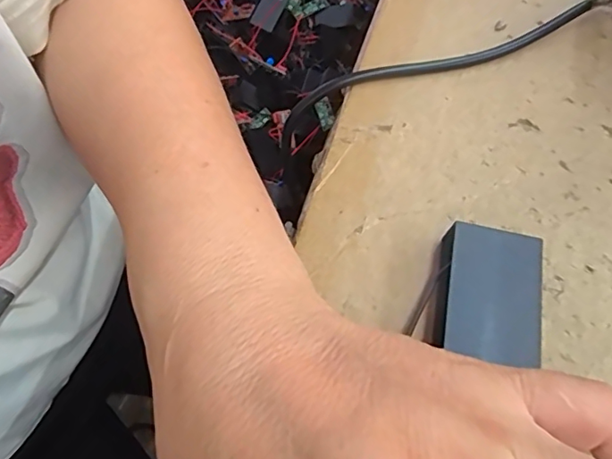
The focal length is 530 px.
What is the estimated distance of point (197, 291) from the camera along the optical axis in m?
0.14

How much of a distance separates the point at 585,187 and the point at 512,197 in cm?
2.8

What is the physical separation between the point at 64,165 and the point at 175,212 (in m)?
0.14

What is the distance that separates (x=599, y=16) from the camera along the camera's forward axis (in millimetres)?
239

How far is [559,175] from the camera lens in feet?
0.69

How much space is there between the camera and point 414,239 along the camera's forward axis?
0.20 metres

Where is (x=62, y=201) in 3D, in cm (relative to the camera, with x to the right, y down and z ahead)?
(-13.3, -1.6, 27.8)

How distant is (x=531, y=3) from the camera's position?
0.24 metres

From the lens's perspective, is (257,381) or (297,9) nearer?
(257,381)

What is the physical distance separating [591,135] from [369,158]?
0.09 m

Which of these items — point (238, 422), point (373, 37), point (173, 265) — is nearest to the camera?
point (238, 422)

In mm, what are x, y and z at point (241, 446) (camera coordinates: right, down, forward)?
(-14, 45, 113)

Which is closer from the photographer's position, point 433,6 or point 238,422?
point 238,422

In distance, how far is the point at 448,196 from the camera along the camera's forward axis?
20.5 centimetres

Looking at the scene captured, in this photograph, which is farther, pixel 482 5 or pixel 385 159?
pixel 482 5

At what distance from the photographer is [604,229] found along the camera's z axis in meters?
0.20

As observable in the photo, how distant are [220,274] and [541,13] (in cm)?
19.2

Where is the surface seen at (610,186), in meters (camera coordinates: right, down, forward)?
(0.114, -0.017, 0.208)

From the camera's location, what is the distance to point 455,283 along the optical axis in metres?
0.17

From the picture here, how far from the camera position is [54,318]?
10.68 inches

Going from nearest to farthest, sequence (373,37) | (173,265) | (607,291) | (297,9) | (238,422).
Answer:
(238,422) < (173,265) < (607,291) < (373,37) < (297,9)

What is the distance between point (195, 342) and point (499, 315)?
0.09 metres

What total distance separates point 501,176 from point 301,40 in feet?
1.55
